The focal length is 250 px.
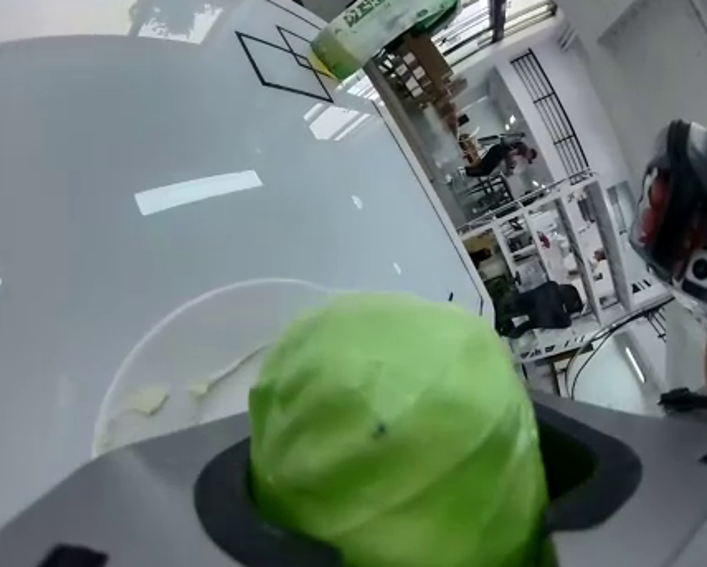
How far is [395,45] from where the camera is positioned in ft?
8.478

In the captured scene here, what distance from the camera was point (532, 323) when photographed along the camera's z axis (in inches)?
71.62

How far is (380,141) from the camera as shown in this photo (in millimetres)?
268

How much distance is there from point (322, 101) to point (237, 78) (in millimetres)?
90

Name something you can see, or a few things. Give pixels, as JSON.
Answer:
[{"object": "dish", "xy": [189, 351]}, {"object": "round green cabbage", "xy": [389, 457]}]

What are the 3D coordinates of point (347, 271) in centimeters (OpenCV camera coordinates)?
(-0.4, -0.7, 15.2)

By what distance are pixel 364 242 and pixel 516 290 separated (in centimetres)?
236.3

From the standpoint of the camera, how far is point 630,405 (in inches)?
95.24

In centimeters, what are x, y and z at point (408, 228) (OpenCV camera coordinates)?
(5.3, -5.4, 23.9)

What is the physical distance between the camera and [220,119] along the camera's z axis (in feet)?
0.377

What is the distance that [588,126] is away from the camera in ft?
11.390

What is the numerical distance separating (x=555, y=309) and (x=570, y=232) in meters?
0.934

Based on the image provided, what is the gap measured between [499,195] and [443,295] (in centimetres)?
473.7

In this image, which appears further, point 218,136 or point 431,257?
point 431,257

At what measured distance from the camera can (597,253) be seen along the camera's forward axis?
6.480 feet

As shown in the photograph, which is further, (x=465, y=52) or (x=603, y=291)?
(x=465, y=52)

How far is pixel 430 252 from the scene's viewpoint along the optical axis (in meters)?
0.260

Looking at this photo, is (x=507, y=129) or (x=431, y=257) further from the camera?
(x=507, y=129)
